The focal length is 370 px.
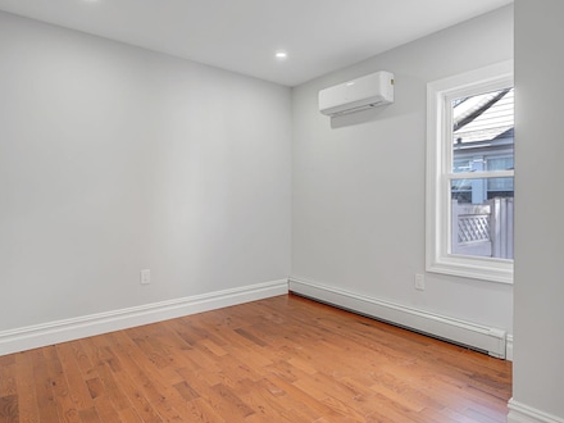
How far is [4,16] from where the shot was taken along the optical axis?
8.91 ft

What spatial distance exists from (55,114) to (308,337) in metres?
2.65

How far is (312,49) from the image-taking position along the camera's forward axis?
3290mm

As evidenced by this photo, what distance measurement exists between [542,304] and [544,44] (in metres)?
1.15

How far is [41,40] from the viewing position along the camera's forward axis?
2.86 metres

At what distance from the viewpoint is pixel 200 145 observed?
3.71 m

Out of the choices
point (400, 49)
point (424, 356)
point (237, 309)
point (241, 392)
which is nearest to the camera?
point (241, 392)

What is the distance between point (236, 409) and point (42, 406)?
105 cm

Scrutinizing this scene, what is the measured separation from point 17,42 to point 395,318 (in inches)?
145

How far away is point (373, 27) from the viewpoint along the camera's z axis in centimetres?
284

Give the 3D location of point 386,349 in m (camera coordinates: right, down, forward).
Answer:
(0.79, 1.02, 2.74)

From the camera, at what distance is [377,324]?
3286mm

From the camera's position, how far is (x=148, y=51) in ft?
11.0

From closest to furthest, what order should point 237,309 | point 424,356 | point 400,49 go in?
point 424,356 → point 400,49 → point 237,309

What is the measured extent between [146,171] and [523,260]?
2.97 m

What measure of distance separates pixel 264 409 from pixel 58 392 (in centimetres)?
122

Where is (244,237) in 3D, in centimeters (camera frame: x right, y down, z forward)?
(-40, 28, 408)

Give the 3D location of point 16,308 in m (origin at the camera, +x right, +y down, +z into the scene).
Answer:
(-1.93, 0.70, 2.84)

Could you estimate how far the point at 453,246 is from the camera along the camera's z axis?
9.68 ft

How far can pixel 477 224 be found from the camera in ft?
9.30

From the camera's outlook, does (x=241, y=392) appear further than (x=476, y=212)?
No

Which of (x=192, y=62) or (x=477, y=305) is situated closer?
(x=477, y=305)

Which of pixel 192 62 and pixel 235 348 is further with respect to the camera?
pixel 192 62
